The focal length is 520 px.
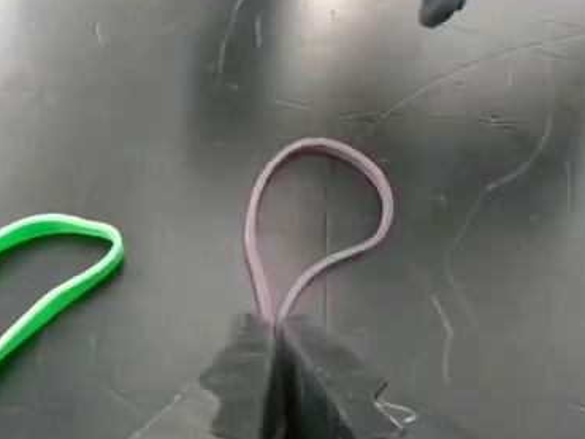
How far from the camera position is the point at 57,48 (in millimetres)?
104

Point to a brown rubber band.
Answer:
(321,221)

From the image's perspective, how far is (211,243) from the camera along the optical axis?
0.090 m

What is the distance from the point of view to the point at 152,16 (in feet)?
0.370

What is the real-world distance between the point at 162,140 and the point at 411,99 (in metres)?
0.052

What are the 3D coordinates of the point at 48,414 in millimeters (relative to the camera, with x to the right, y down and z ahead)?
(-37, 29, 72)

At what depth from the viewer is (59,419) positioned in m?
0.072

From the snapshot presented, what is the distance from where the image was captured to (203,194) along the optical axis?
3.69 inches

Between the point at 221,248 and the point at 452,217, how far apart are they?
0.044 metres

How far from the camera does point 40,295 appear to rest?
0.262 ft

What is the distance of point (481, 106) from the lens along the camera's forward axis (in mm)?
114

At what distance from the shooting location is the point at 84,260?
84 millimetres

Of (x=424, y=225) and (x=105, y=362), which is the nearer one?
(x=105, y=362)

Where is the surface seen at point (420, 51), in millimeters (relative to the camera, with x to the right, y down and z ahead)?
(28, -37, 119)

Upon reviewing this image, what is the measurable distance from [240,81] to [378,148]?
0.031m
